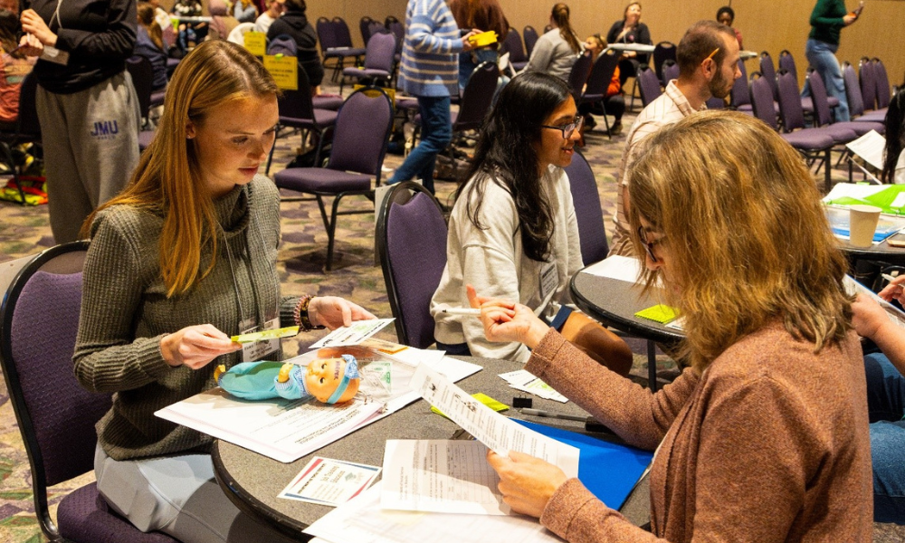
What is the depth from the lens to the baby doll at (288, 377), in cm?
152.4
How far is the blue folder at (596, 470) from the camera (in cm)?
136.8
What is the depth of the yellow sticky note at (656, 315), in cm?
221.5
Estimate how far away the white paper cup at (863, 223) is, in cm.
278.7
